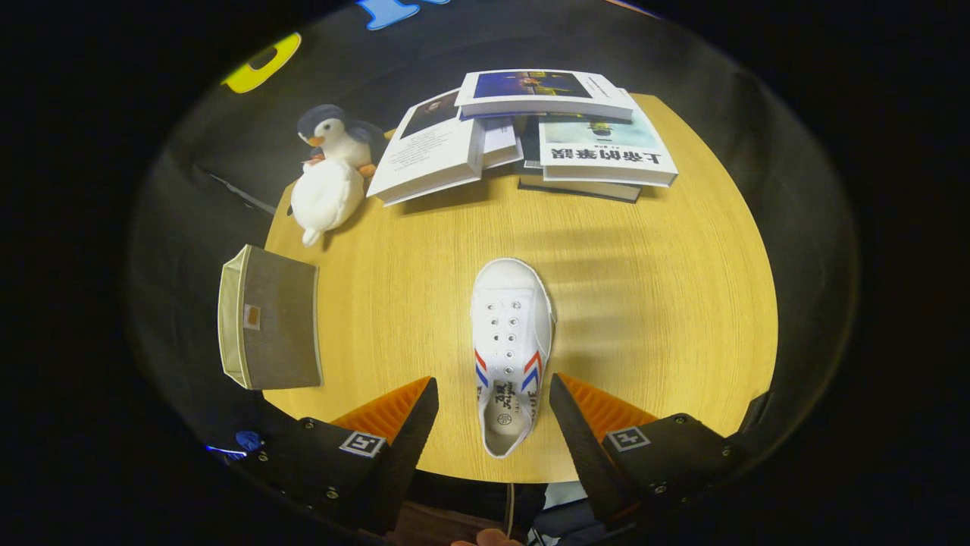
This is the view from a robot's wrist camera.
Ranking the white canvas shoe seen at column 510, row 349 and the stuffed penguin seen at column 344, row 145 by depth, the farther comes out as the stuffed penguin.
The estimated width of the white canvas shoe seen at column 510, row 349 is 0.075m.
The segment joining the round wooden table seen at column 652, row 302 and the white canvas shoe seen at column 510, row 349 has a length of 0.176m.
